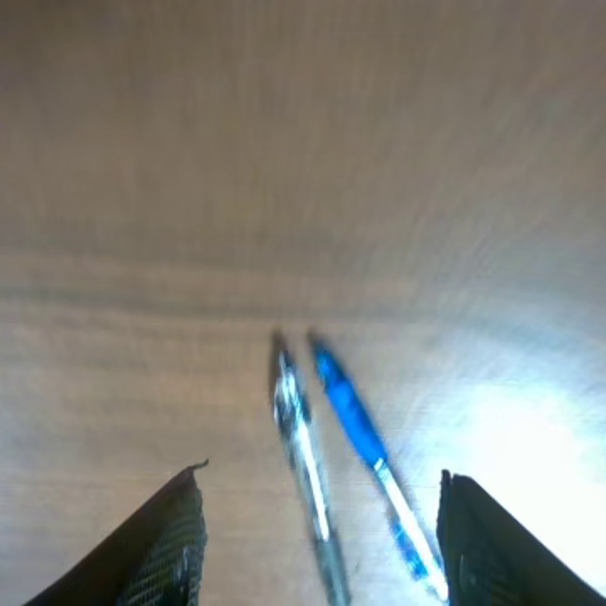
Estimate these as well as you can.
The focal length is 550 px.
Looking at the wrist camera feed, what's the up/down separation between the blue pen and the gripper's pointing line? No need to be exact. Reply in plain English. The gripper's vertical error to the blue pen, expressed in its own frame, is 14 centimeters down.
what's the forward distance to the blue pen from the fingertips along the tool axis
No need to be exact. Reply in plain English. The along-axis distance from the fingertips to the blue pen works out to 11 centimeters.
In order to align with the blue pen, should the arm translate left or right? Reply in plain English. Measured against the claw, the blue pen lies right.
